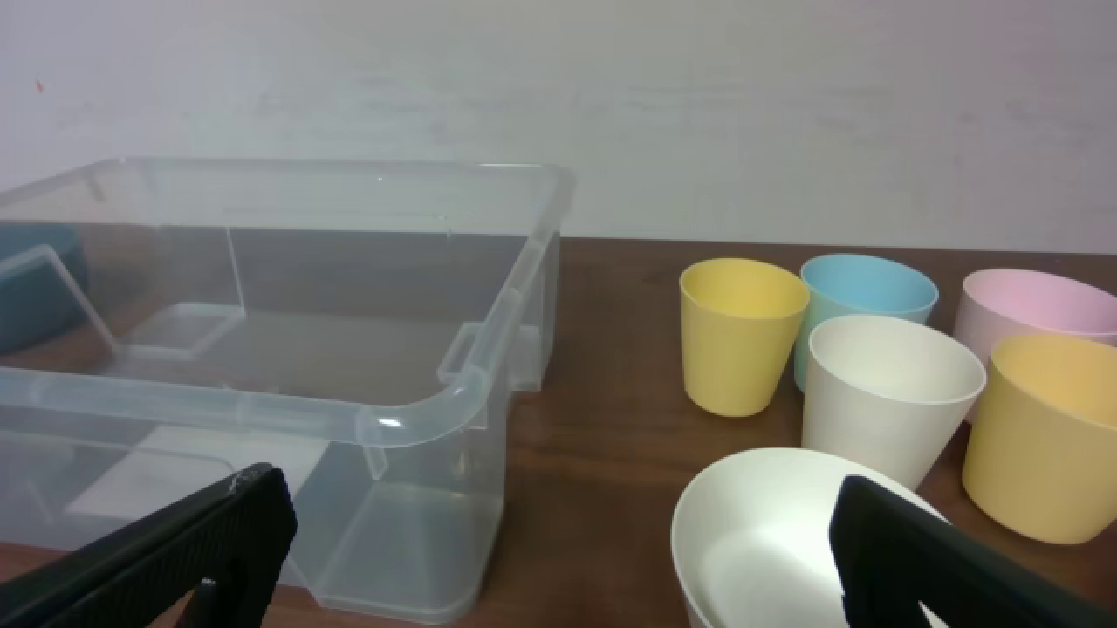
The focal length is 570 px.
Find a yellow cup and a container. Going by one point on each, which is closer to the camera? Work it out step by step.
Yellow cup: pixel (746, 297), depth ≈ 36.3 cm
Container: pixel (311, 334), depth ≈ 44.4 cm
Comparison: 36.3 < 44.4
Closer: yellow cup
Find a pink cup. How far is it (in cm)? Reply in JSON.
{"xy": [1018, 302], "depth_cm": 33.1}
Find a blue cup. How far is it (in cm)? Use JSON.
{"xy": [863, 285], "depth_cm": 36.4}
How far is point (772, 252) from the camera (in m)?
0.565
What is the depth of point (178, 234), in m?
0.456
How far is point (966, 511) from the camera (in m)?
0.291
